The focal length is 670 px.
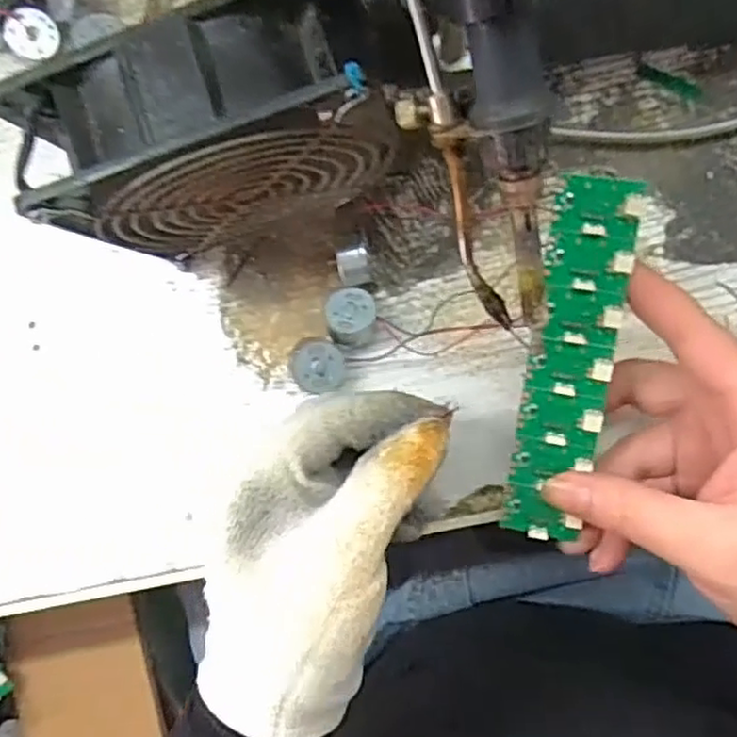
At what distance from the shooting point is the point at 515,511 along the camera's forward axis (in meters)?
0.269

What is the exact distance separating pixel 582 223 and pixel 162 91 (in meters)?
0.148

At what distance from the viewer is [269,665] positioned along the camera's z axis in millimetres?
219

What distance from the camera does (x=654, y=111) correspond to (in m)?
0.297

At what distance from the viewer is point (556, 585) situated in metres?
0.419

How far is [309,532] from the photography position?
8.74 inches

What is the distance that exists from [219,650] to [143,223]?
0.515 feet

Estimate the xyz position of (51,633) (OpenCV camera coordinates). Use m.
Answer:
(-0.236, 0.197, 0.499)

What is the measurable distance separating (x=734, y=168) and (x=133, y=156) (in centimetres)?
24.9

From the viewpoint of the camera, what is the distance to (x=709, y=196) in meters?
0.294

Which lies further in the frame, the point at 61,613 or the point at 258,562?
the point at 61,613

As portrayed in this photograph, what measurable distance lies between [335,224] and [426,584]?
0.239m

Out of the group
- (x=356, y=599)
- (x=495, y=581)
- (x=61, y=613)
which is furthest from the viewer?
(x=61, y=613)

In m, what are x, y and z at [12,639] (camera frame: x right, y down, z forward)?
(-0.267, 0.203, 0.503)

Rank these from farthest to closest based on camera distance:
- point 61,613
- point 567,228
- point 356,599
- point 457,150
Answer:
point 61,613 > point 567,228 > point 356,599 > point 457,150

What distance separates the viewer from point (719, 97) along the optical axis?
29.4cm

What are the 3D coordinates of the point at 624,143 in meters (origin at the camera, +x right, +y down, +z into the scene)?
(0.114, -0.100, 0.298)

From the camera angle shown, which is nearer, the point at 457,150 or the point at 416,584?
the point at 457,150

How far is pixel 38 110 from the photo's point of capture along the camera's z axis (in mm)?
214

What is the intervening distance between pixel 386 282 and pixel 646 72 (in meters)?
0.147

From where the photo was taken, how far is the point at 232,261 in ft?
1.054

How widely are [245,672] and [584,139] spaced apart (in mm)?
257

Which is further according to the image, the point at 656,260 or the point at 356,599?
the point at 656,260
